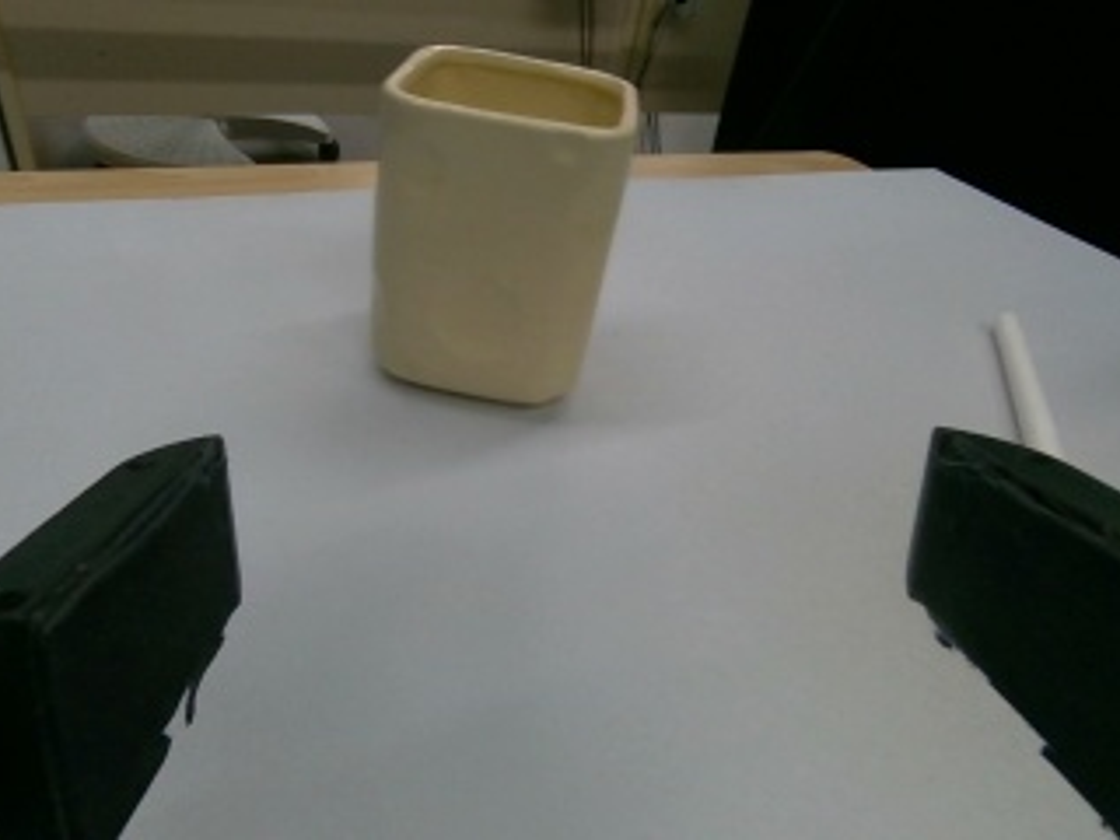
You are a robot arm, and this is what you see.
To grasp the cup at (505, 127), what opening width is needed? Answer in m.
0.079 m

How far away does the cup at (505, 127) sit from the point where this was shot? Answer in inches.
9.1 in

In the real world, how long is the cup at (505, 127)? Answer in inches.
5.2 in

